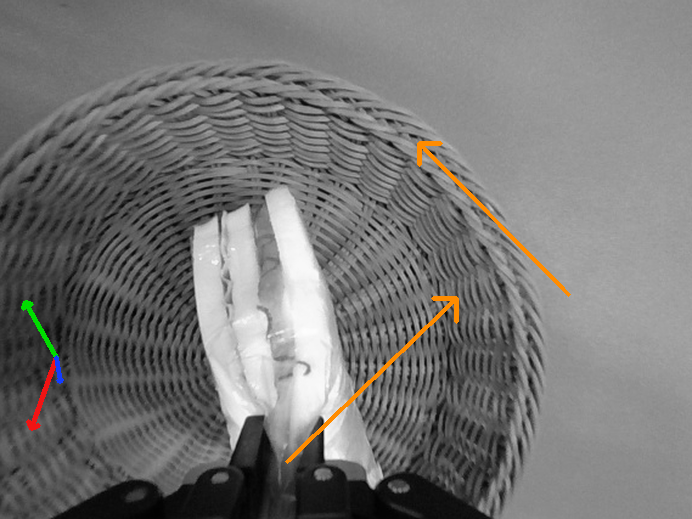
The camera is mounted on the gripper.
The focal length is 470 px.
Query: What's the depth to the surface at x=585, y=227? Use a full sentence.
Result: Judging by eye, the surface at x=585, y=227 is 10.8 inches from the camera.
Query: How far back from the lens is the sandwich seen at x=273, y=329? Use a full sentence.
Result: The sandwich seen at x=273, y=329 is at a depth of 6.3 inches.
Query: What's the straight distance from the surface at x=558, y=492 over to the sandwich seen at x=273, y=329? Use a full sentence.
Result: Measured point to point, the surface at x=558, y=492 and the sandwich seen at x=273, y=329 are 9.4 inches apart.
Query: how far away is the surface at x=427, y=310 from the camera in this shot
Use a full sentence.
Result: Looking through the camera, the surface at x=427, y=310 is about 10.3 inches away.
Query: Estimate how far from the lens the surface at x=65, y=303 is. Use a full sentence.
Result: The camera depth at the surface at x=65, y=303 is 10.3 inches.
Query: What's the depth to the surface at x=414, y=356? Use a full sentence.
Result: The picture puts the surface at x=414, y=356 at a depth of 10.3 inches.
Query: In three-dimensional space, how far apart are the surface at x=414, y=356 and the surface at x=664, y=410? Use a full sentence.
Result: The real-world distance between the surface at x=414, y=356 and the surface at x=664, y=410 is approximately 6.5 inches.
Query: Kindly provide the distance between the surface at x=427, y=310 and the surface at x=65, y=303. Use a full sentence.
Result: The distance of the surface at x=427, y=310 from the surface at x=65, y=303 is about 7.9 inches.
